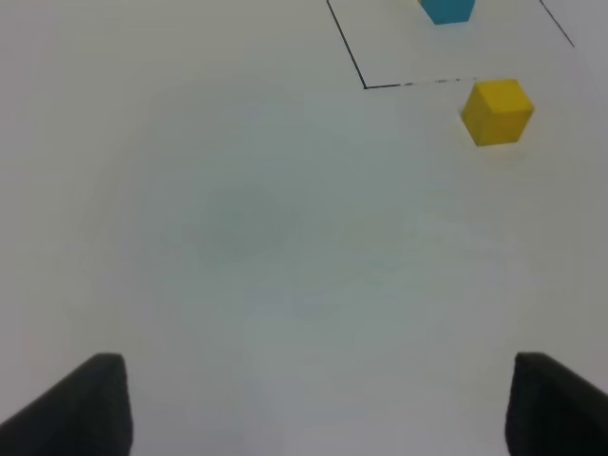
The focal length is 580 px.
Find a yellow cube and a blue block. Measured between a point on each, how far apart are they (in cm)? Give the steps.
Yellow cube: pixel (499, 109), depth ≈ 48.0 cm
Blue block: pixel (440, 14), depth ≈ 61.1 cm
Gap across the image ≈ 12.7 cm
Depth gap = 61.1 − 48.0 = 13.1 cm
Straight-line distance = √(gap across the image² + depth gap²) = √(12.7² + 13.1²) = 18.2 cm
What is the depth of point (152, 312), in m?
0.387
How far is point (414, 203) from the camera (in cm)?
45.7
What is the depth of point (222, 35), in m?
0.567
